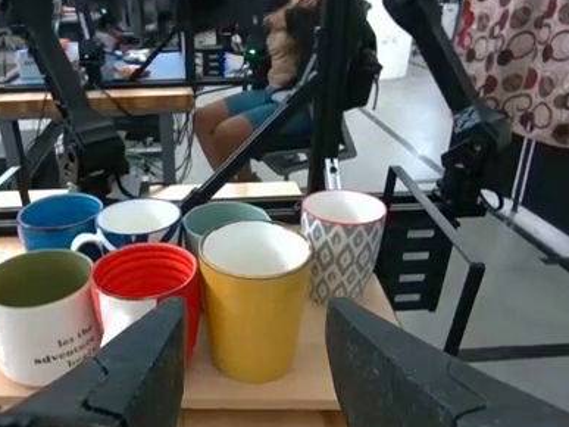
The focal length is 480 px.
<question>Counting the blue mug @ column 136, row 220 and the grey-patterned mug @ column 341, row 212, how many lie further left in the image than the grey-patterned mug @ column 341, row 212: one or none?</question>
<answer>one</answer>
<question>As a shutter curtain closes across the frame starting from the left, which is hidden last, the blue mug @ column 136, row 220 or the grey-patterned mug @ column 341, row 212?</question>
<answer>the grey-patterned mug</answer>
